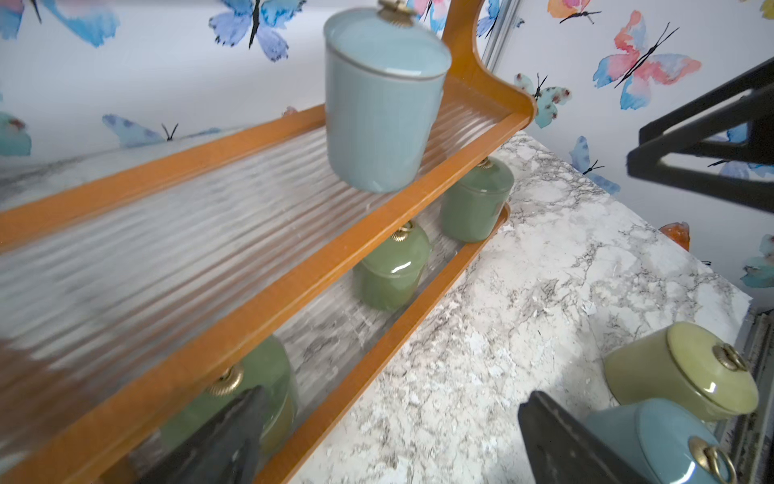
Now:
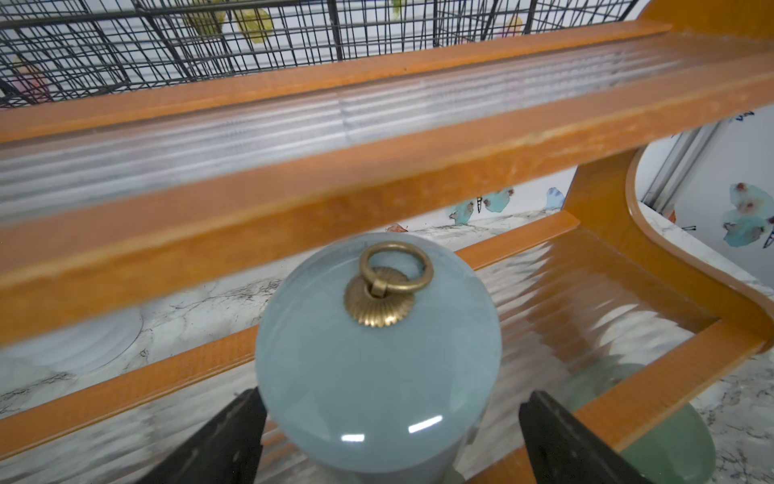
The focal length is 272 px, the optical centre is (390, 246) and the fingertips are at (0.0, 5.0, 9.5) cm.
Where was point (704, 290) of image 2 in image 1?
[505, 98]
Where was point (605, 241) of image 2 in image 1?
[462, 82]
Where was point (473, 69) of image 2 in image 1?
out of view
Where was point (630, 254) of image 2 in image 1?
[475, 86]
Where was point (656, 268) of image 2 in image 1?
[487, 91]
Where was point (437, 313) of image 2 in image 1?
[419, 33]
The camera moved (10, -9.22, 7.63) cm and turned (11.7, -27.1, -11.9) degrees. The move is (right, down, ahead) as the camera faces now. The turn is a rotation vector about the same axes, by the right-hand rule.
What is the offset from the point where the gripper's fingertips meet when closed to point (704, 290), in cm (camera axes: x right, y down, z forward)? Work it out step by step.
Same point in image 1: (505, 98)
Lens distortion: small, but non-square pixels can throw off triangulation
Estimated depth ≈ 17.5 cm
Right of the camera ≈ 20.3 cm
Down from the camera ≈ 2.6 cm
Offset = (right, down, depth) − fingertips = (20.3, 2.6, 17.5) − (0.0, 5.0, 9.5) = (20.3, -2.4, 8.0) cm
Between the fingers? no
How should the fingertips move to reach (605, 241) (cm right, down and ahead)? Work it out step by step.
Same point in image 1: (462, 82)
Lens distortion: small, but non-square pixels can throw off triangulation
Estimated depth ≈ 22.7 cm
Right of the camera = (x − centre x) × depth / focal length = (605 − 390) × 22.7 / 272 = 17.9 cm
Down from the camera = (y − centre y) × depth / focal length = (241 − 246) × 22.7 / 272 = -0.4 cm
Offset = (right, down, depth) − fingertips = (17.9, -0.4, 22.7) − (0.0, 5.0, 9.5) = (17.9, -5.4, 13.2) cm
Between the fingers? no
